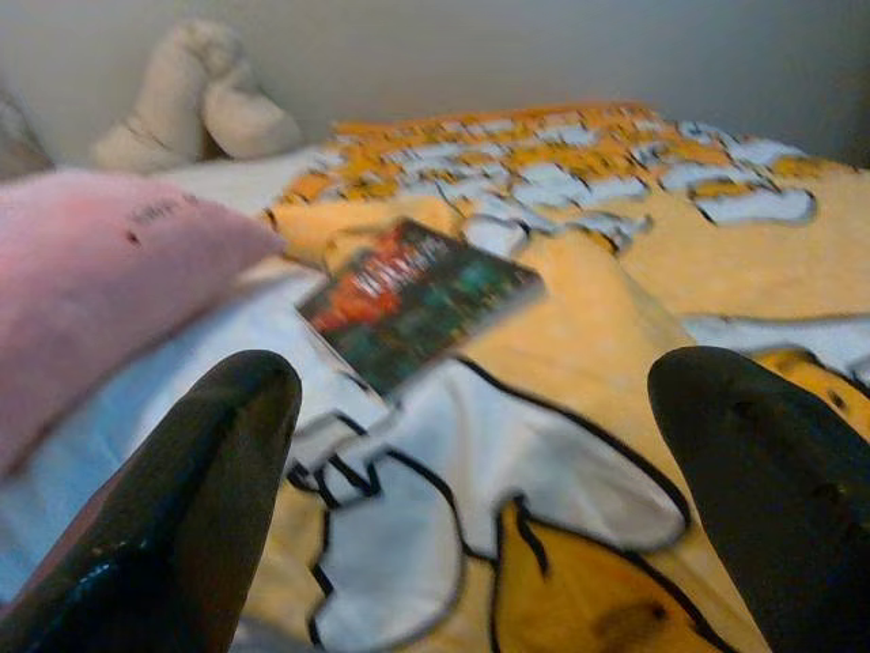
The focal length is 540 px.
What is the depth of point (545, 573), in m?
0.282
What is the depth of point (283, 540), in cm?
31.0
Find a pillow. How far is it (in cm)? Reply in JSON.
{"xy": [113, 257], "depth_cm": 40.6}
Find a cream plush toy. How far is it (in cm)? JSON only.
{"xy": [200, 87], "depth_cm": 127.1}
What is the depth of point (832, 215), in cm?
56.9
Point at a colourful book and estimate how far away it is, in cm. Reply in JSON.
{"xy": [415, 293], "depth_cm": 43.8}
